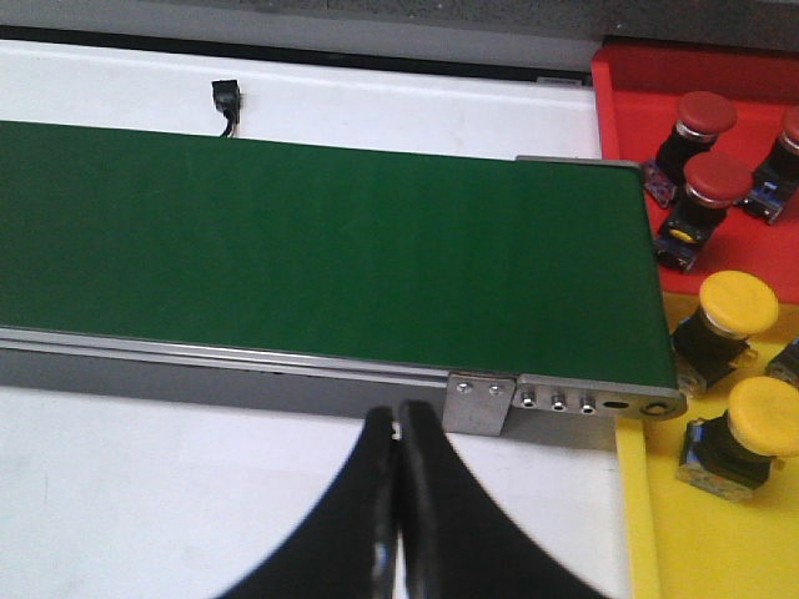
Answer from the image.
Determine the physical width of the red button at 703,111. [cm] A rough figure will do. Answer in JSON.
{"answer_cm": 4}
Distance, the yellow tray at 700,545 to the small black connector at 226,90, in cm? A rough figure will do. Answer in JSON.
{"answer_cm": 45}
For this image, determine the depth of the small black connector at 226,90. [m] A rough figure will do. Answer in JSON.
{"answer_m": 0.50}
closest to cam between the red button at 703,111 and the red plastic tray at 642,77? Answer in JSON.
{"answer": "red button"}
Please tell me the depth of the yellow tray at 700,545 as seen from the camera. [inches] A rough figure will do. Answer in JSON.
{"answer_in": 12}
